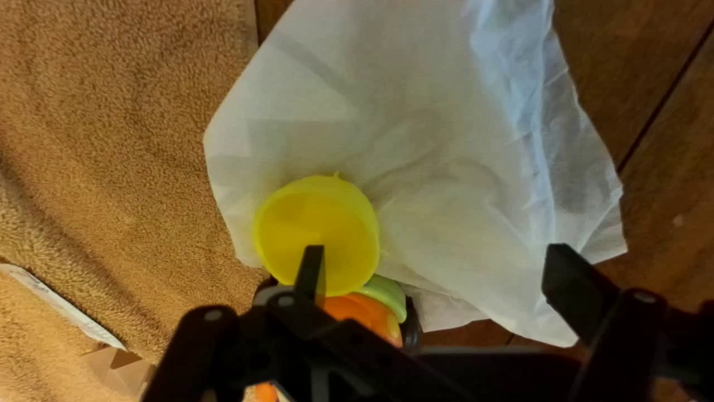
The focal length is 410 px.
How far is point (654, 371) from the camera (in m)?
0.082
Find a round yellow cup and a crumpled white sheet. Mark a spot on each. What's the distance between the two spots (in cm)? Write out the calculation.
Round yellow cup: at (313, 215), depth ~ 18.3 cm
Crumpled white sheet: at (423, 139), depth ~ 18.5 cm
Difference across the image ~ 6.1 cm
Depth difference = 18.5 - 18.3 = 0.2 cm
Total distance = sqrt(difference across the image**2 + depth difference**2) = sqrt(6.1**2 + 0.2**2) = 6.1 cm
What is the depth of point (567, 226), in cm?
19.5
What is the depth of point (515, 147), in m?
0.166
